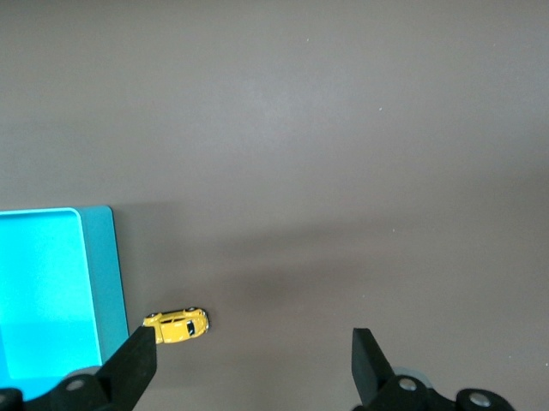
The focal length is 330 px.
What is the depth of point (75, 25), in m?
0.482
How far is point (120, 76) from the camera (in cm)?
49.2
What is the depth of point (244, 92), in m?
0.496
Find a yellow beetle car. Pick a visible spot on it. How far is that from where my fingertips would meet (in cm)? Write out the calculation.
Where the fingertips would meet: pixel (256, 334), depth ≈ 16.4 cm
Yellow beetle car: pixel (177, 325), depth ≈ 52.9 cm
Forward = object depth − fingertip depth = 52.9 − 16.4 = 36.5 cm
Right of the fingertips ≈ -14.8 cm
Down from the fingertips ≈ 12.5 cm
Straight-line distance = √(forward² + right² + down²) = √(36.5² + (-14.8)² + 12.5²) = 41.3 cm
